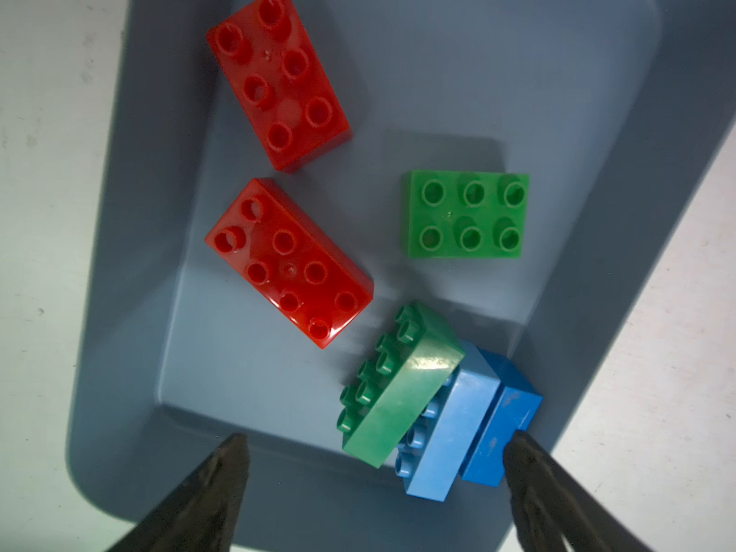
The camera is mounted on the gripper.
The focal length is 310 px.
I need to know: is pixel 284,405 nearer the camera than the light blue brick at 450,430 is? True or false?
=> false
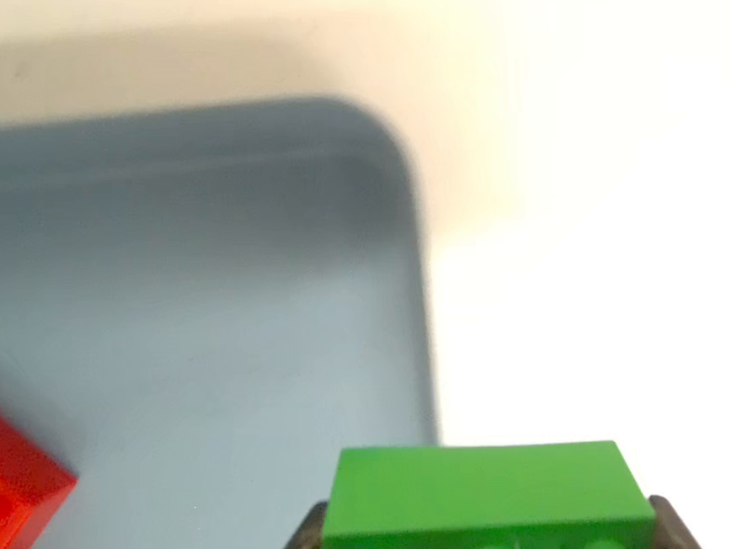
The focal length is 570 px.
I need to know: is pixel 664,292 nearer the camera than pixel 126,365 is? True or false?
=> true
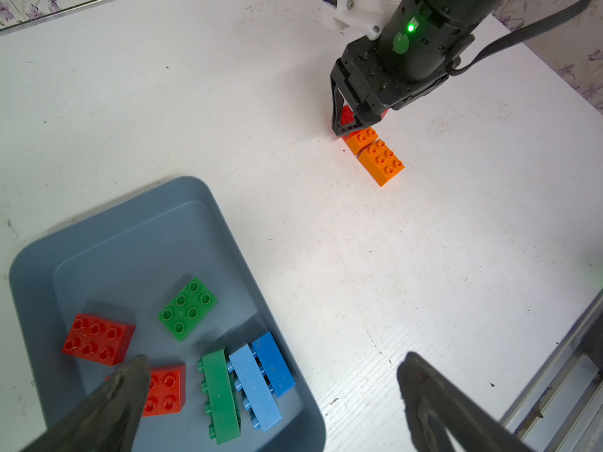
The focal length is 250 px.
I need to know: is the orange bricks at 380,161 nearer the camera than the long green brick at 220,395 is? True or false?
=> false
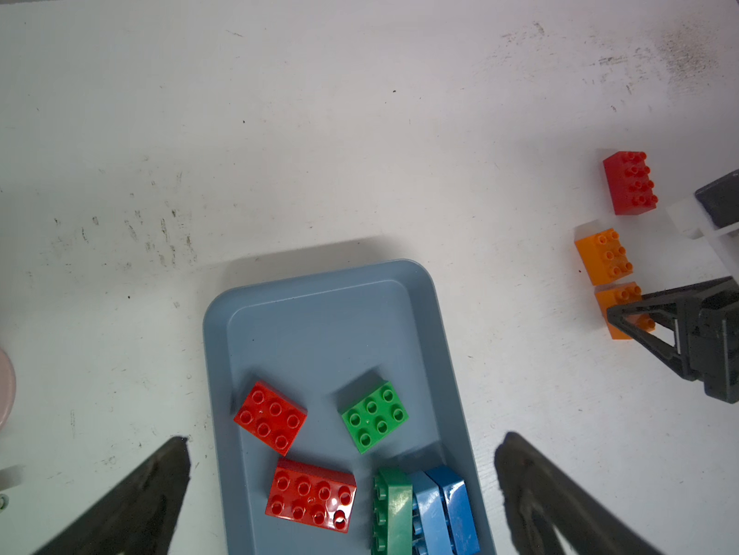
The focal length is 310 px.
I need to know: is the flat green brick at 374,416 nearer the camera than the held orange brick at 618,300 is? True or false?
=> true
